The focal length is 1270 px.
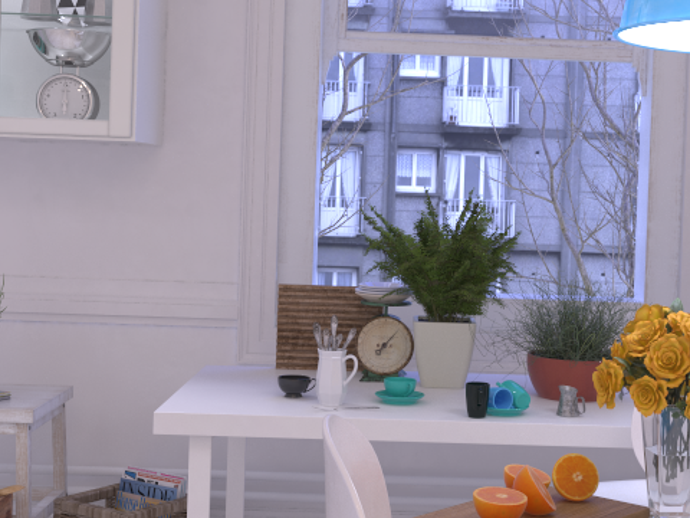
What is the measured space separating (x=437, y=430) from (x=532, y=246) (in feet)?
14.5

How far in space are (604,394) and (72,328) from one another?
2.31 m

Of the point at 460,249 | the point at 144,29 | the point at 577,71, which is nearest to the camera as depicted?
the point at 460,249

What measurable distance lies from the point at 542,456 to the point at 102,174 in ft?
5.19

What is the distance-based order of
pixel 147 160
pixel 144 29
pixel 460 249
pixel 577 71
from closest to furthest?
pixel 460 249 < pixel 144 29 < pixel 147 160 < pixel 577 71

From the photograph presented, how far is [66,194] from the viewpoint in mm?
3907

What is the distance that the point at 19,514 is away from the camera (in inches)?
133

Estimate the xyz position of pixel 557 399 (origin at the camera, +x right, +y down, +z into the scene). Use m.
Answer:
(0.53, 0.35, 3.17)

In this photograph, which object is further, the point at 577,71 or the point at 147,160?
the point at 577,71

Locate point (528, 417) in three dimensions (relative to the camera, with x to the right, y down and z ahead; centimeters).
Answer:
(42, 37, 293)

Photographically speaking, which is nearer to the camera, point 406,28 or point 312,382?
point 312,382

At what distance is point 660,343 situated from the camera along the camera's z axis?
1916 mm

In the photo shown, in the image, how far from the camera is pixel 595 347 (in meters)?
3.22

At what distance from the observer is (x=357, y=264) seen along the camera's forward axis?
723 centimetres

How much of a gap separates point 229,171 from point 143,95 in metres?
0.42

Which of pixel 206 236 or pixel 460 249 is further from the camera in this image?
pixel 206 236

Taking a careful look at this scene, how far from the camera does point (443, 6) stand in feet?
13.0

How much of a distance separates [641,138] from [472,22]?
65 centimetres

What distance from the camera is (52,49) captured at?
349cm

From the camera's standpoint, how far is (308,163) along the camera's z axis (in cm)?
390

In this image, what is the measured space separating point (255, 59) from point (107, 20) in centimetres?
53

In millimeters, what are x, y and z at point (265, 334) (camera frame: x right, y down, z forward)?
(-239, 227, 3902)

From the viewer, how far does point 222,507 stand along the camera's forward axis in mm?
3935
